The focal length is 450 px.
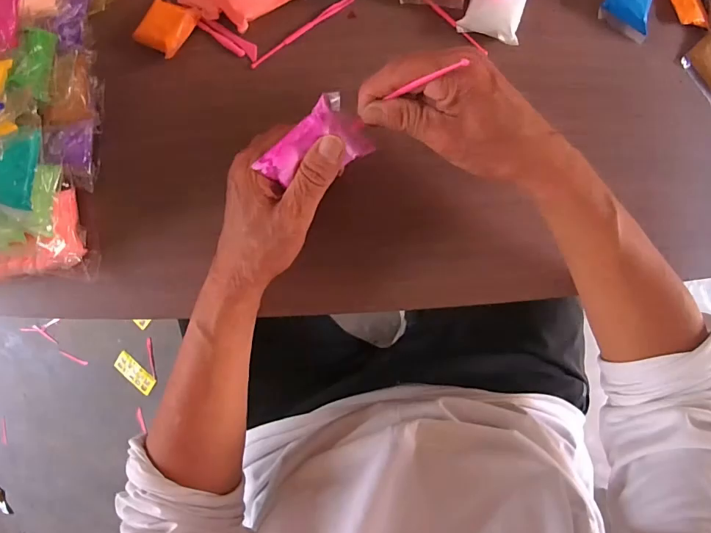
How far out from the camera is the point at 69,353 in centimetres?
101.4

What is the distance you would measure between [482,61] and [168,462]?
0.353 m

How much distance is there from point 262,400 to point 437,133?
1.068ft

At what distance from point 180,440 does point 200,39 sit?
0.331 meters

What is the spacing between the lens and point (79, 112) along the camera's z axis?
300mm

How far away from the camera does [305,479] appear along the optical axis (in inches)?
13.81

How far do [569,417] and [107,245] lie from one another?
0.472 m

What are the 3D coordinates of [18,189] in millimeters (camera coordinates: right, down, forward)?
(-239, -51, 250)

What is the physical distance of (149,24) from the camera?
326 mm

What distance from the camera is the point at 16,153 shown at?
246mm

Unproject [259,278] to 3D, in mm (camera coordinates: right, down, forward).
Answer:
(-64, 9, 299)

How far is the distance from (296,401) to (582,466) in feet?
0.972

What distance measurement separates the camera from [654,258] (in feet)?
0.830

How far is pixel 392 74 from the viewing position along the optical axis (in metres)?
0.245

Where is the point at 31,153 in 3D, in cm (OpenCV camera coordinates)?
(-23.4, -7.8, 25.5)

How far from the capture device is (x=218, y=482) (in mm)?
316

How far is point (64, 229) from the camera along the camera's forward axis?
32.5 cm
